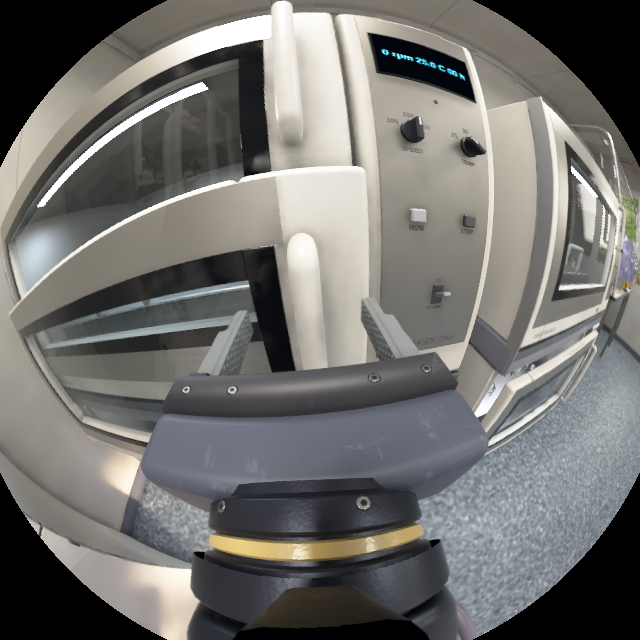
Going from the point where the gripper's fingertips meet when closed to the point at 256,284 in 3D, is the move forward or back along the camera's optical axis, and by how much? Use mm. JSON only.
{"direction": "forward", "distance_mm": 20}

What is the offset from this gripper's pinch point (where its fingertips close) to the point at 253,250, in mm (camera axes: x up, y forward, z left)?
(55, 4, 45)

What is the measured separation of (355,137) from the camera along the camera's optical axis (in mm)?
165

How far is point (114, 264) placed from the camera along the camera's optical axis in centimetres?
15.1

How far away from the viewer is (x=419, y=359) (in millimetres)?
76

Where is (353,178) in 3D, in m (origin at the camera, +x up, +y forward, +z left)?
(0.116, 0.147, -0.027)

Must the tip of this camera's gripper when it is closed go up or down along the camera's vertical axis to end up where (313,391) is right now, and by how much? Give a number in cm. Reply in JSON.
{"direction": "down", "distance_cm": 2.7}

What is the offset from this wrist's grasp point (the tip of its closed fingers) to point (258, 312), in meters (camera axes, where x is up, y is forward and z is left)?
(0.003, 0.033, 0.047)

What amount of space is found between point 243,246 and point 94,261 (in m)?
0.20

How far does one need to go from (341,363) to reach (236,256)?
159mm

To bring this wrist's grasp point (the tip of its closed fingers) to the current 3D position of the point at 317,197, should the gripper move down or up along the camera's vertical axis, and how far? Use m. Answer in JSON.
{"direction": "up", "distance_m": 0.096}

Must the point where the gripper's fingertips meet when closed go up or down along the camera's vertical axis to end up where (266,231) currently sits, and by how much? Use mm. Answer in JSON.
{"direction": "up", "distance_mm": 69}

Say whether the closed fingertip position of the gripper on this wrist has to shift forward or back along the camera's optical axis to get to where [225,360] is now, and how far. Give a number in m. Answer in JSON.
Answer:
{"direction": "back", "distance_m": 0.057}

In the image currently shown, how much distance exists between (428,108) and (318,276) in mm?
247

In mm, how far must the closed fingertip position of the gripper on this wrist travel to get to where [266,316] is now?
54

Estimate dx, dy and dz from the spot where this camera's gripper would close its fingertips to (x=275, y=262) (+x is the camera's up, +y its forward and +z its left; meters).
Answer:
(0.045, 0.012, 0.027)

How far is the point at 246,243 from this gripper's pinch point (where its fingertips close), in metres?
0.08

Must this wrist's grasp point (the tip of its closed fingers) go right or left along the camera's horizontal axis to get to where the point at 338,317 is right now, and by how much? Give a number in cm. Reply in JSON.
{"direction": "right", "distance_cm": 3.0}

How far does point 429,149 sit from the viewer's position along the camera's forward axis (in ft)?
0.54

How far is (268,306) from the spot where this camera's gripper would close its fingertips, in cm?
4.9
